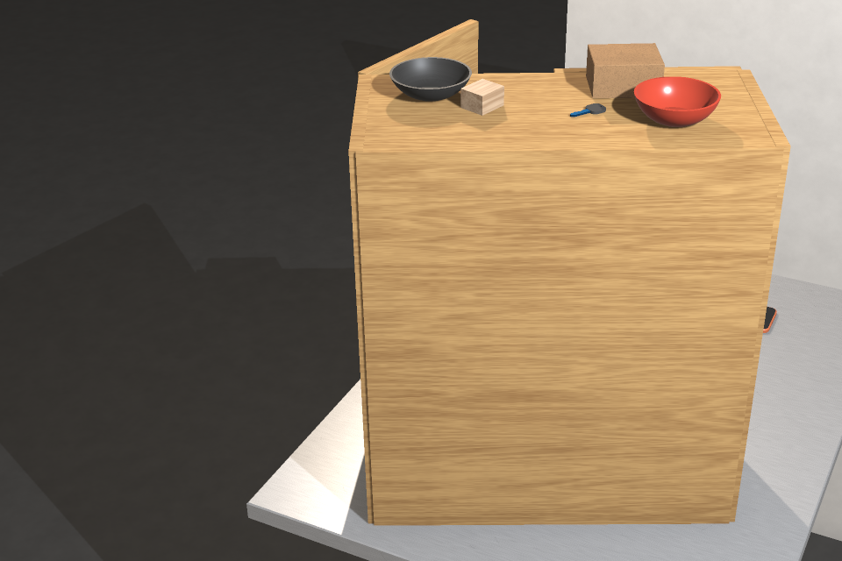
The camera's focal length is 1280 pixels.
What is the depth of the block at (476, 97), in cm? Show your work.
Real size: about 5.2 cm
Endpoints: (460, 97), (503, 97)
Size in pixels = 503 - 460 = 43 px
Distance = focal length * real size / size in pixels = 1280 * 5.2 / 43 = 154.8 cm
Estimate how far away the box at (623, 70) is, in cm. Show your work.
Real size: about 9.3 cm
Endpoints: (586, 71), (663, 70)
Size in pixels = sqrt((663 - 586)^2 + (71 - 70)^2) = 77 px
Distance = focal length * real size / size in pixels = 1280 * 9.3 / 77 = 154.6 cm
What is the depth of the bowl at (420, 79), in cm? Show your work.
Real size: about 9.6 cm
Endpoints: (391, 79), (468, 79)
Size in pixels = 468 - 391 = 77 px
Distance = focal length * real size / size in pixels = 1280 * 9.6 / 77 = 159.6 cm
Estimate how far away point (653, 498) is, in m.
1.720
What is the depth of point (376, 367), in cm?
161.1
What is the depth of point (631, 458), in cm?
168.4
